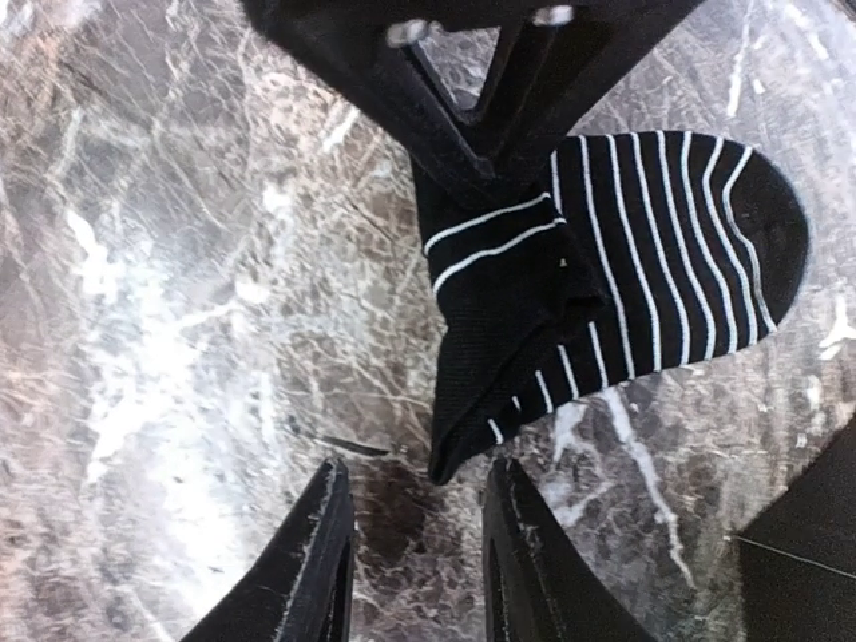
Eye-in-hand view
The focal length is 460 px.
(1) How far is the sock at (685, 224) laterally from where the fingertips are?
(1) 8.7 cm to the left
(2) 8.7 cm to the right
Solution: 2
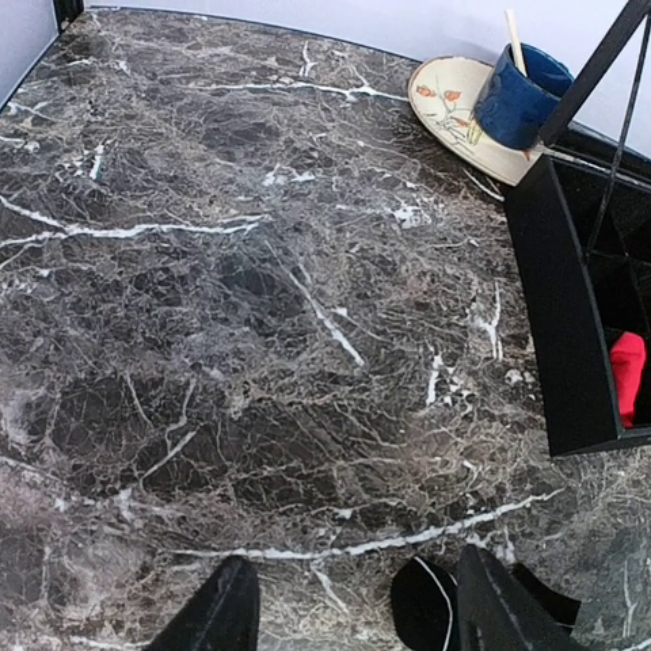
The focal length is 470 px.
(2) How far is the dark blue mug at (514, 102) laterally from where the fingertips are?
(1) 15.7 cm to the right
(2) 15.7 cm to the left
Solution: 1
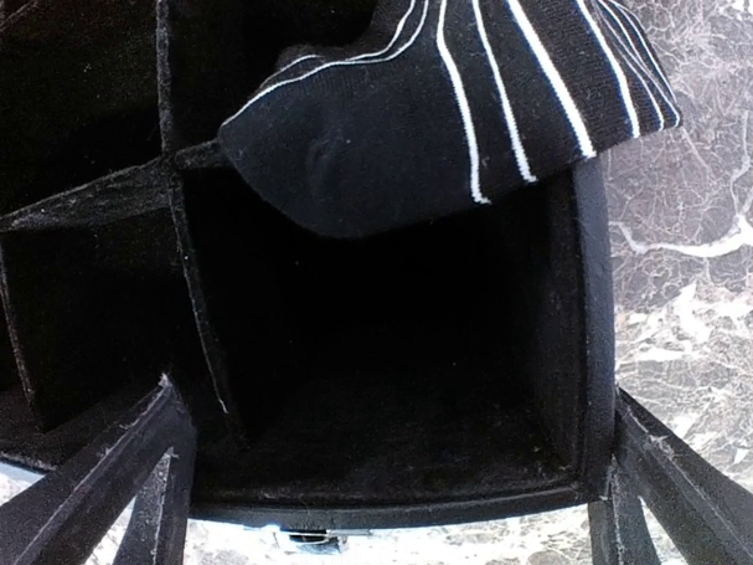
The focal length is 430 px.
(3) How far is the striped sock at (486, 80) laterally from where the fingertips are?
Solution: 1.6 cm to the right
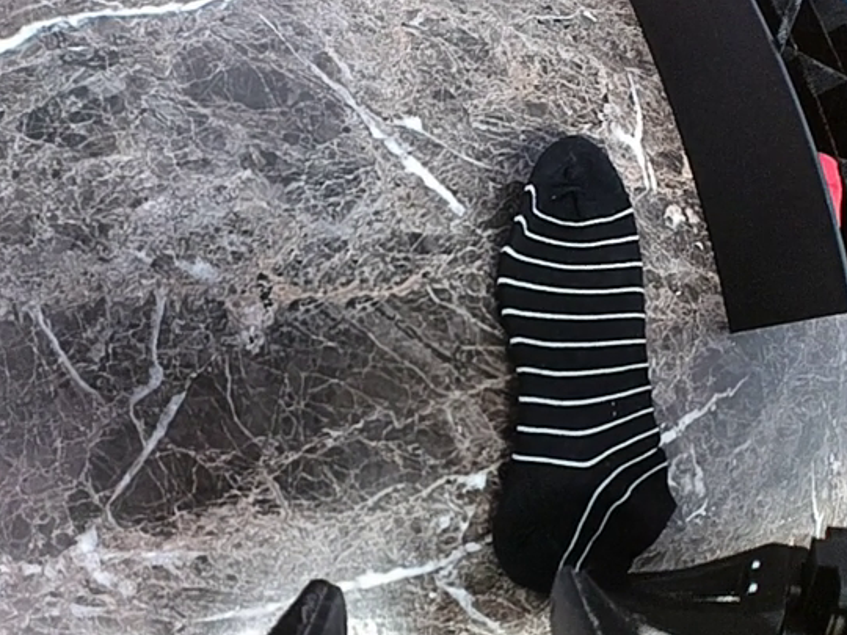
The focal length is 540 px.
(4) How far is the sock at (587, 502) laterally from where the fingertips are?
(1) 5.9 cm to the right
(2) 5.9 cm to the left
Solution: 1
